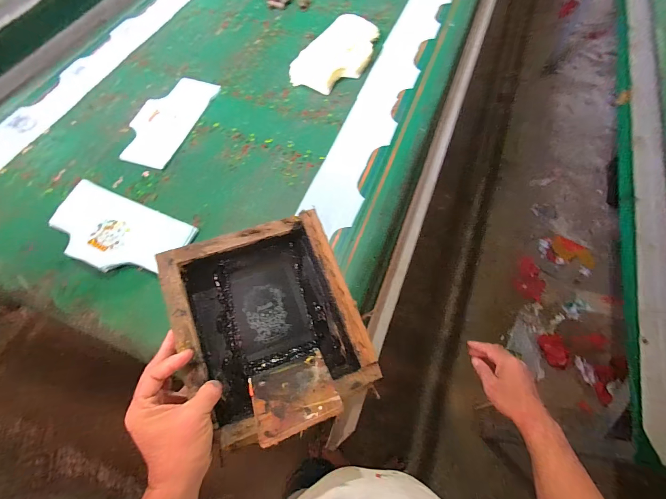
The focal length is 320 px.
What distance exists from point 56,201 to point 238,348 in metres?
0.679

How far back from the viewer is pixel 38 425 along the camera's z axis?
5.029 feet

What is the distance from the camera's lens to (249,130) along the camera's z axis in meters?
0.891

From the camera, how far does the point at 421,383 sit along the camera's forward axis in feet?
4.864

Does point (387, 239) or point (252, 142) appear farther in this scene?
point (252, 142)

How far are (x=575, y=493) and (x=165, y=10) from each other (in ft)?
5.781

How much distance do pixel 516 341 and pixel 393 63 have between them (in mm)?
1347

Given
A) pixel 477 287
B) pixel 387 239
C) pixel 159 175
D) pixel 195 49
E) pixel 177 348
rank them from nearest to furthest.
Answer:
pixel 177 348
pixel 387 239
pixel 159 175
pixel 195 49
pixel 477 287

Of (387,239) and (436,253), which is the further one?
(436,253)

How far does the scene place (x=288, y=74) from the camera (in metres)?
0.984

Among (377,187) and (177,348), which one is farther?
(377,187)

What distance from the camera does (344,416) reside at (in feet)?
1.848

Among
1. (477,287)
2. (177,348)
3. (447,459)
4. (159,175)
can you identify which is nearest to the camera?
(177,348)

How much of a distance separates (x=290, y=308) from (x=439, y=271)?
1443mm

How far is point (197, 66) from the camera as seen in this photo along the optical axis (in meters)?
1.040

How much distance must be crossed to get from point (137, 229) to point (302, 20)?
0.951 m

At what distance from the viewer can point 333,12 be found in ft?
3.826

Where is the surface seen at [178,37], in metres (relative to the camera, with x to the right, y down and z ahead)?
(-0.545, -0.750, 1.120)

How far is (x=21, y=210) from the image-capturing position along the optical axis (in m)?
0.786

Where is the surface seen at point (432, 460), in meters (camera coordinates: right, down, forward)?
(0.439, 0.928, 1.390)

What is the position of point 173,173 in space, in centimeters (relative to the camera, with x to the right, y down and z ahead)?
(-41.6, -19.9, 82.7)

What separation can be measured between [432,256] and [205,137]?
1356 millimetres

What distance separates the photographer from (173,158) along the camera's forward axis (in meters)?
0.851
